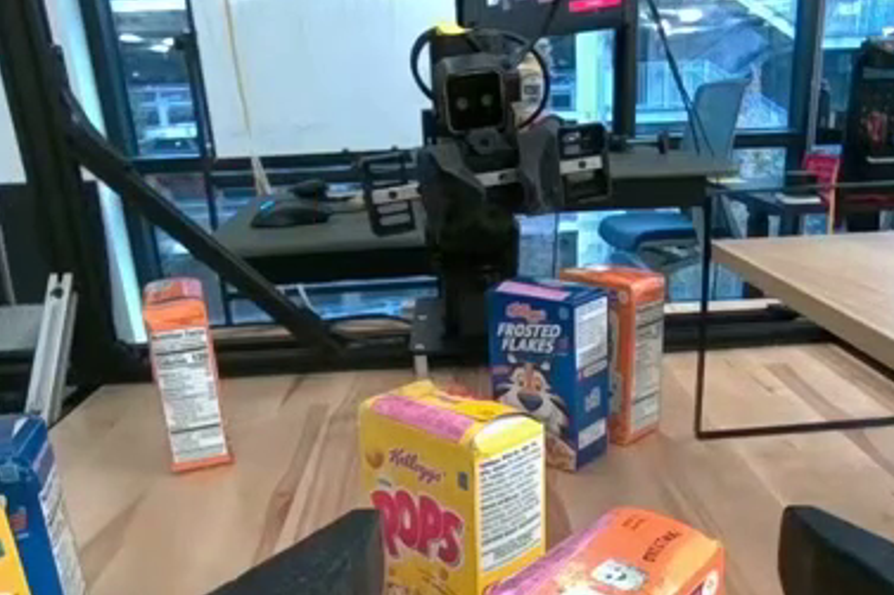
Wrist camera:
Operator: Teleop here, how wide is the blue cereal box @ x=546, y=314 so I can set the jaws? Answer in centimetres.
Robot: 7.9cm.
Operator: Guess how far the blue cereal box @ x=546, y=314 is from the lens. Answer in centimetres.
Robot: 49.9cm.
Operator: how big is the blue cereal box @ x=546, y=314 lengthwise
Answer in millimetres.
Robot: 129mm.
